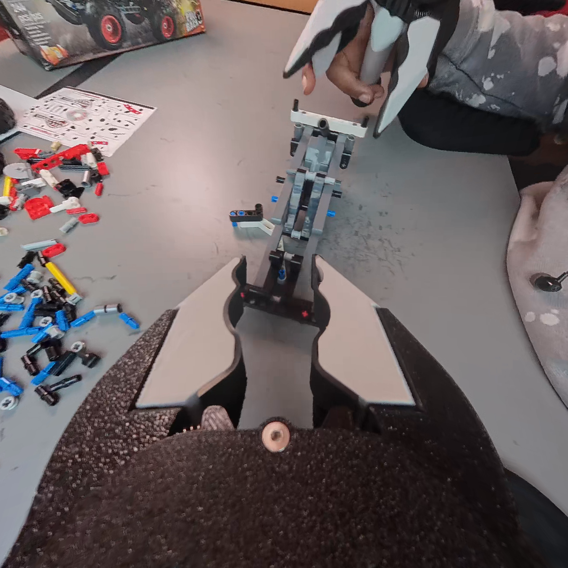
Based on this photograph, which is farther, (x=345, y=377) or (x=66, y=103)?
(x=66, y=103)

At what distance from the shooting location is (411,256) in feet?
0.748

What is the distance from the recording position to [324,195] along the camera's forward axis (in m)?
0.190

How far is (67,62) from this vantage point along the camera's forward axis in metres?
0.340

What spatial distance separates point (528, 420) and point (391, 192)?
0.228 m

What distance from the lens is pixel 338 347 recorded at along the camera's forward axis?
7.8 cm

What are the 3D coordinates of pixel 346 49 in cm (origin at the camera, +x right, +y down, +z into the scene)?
(6.5, -24.4, 24.8)

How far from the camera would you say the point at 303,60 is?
207 millimetres

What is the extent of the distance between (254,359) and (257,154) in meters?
0.236

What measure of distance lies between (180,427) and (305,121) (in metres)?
0.237

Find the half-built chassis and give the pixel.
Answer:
(302, 212)

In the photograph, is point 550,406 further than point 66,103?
No

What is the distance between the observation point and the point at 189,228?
227mm

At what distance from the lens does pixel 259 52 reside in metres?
0.407

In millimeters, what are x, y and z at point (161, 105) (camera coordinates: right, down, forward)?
(-163, -238, 318)

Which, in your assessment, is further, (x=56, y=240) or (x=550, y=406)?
(x=56, y=240)

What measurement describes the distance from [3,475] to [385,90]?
57.1 cm

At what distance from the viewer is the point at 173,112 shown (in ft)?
1.025

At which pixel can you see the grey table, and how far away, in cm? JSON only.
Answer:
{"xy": [190, 172], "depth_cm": 26.3}
